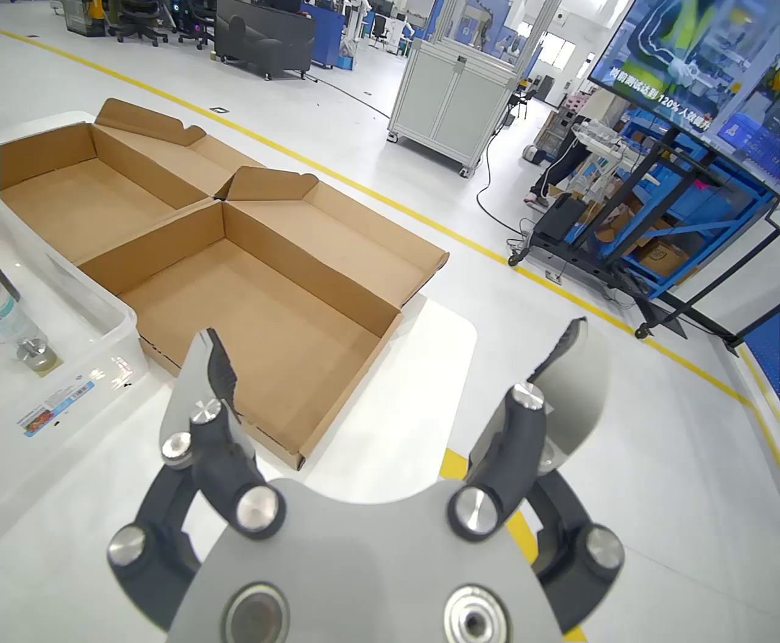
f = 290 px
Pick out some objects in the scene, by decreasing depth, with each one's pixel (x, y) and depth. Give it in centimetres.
1. black office chair: [379, 30], 520.0 cm
2. blue cabinet: [329, 24], 341.3 cm
3. black office chair: [203, 14], 303.5 cm
4. black office chair: [125, 17], 278.8 cm
5. black sofa: [273, 40], 270.4 cm
6. open brown cardboard box: [663, 256], 194.8 cm
7. open brown cardboard box: [85, 189], 45.8 cm
8. open brown cardboard box: [303, 285], 45.3 cm

